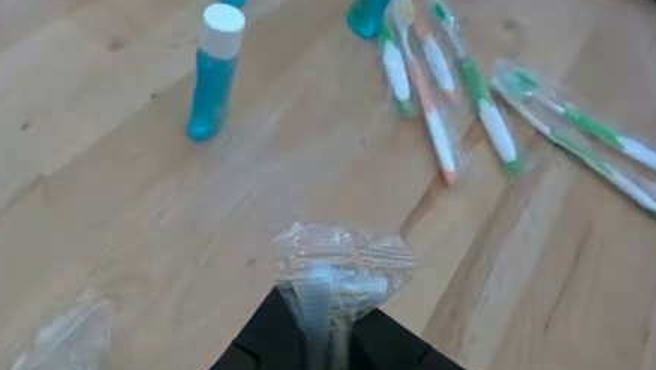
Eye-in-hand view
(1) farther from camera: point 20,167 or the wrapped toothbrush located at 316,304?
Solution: point 20,167
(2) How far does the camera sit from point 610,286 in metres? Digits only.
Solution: 0.381
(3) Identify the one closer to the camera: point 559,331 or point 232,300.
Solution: point 232,300
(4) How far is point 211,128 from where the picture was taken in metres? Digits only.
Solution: 0.317
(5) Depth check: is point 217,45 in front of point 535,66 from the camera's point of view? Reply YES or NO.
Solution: YES
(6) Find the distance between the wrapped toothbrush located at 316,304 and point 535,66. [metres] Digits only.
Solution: 0.461
